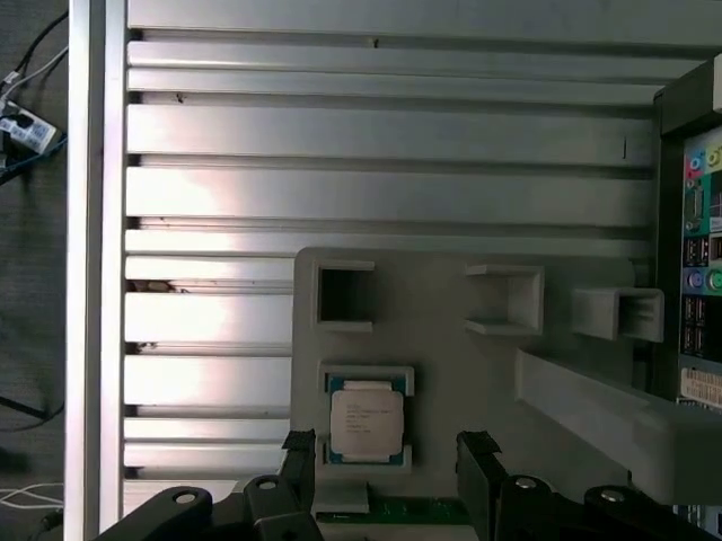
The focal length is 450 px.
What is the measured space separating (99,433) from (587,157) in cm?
35.9

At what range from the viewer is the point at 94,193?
27.8 cm

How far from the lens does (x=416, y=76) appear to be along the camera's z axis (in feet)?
0.93

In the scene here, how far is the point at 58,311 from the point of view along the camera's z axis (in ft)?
3.52

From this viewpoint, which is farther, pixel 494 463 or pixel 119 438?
pixel 119 438

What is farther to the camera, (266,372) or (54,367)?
(54,367)

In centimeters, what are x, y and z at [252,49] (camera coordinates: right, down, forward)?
(-6.9, -14.4, 28.0)

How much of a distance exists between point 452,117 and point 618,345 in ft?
0.59

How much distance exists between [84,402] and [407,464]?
20.5cm

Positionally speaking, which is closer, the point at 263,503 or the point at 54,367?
the point at 263,503

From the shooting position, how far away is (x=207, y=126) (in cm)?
27.9

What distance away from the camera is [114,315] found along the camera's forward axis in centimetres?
27.8

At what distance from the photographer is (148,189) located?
27.9 cm

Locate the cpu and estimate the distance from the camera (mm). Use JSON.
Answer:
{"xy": [367, 420], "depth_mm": 263}

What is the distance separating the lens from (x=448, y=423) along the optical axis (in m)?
0.28

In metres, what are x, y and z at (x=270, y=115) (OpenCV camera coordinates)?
(-0.057, -0.101, 0.280)

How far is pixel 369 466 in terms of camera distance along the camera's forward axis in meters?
0.27

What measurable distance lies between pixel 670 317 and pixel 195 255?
0.978 ft
